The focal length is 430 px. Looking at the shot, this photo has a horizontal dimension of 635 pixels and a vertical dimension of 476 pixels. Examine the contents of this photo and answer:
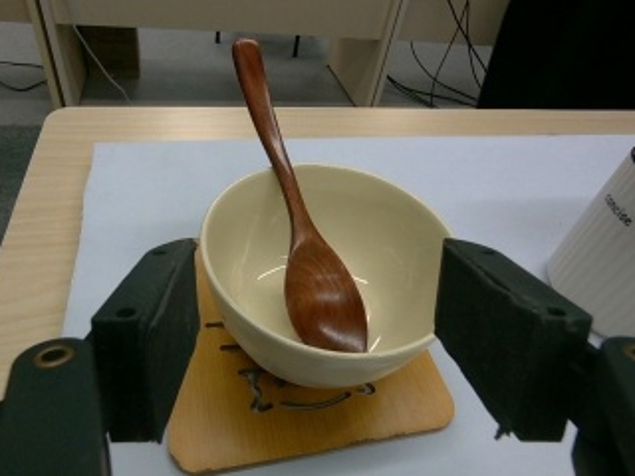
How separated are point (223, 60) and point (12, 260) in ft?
6.715

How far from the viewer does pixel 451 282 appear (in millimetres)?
97

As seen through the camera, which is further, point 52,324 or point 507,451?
point 52,324

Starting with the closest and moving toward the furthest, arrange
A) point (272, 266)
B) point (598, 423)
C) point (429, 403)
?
1. point (598, 423)
2. point (429, 403)
3. point (272, 266)

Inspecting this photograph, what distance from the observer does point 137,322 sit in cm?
6.4

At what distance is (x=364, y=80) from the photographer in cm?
184.7

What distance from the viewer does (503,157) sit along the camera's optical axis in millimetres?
425

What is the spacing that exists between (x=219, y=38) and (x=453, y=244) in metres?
2.486

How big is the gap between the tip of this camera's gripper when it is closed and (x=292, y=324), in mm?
103

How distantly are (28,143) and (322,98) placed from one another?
1.200 meters

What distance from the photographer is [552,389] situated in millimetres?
74

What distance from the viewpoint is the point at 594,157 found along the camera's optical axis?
1.493 ft

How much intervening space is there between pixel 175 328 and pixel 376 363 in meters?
0.105

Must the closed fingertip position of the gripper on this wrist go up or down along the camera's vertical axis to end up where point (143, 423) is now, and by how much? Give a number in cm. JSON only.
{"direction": "down", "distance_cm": 2.3}

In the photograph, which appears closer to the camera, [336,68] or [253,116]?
[253,116]

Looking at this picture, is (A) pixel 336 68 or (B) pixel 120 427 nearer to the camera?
(B) pixel 120 427

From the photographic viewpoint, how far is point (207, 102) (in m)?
1.765

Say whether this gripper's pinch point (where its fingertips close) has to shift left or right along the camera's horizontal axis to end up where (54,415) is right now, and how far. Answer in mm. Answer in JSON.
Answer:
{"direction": "left", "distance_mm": 32}

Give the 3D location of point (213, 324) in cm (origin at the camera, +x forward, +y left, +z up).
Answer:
(23.0, 5.7, -4.7)

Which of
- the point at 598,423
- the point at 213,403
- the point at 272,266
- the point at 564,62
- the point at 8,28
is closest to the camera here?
the point at 598,423

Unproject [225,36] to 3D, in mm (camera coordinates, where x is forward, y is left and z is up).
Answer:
(2310, 506, 1100)

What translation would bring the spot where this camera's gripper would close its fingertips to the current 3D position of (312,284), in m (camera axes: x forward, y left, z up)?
(0.095, 0.003, -0.015)

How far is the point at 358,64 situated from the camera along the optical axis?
6.188ft

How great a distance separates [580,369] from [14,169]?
1.555m

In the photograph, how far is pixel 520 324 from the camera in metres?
0.074

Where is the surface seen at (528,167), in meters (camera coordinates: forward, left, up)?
(0.418, -0.197, 0.066)

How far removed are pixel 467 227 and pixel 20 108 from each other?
1749mm
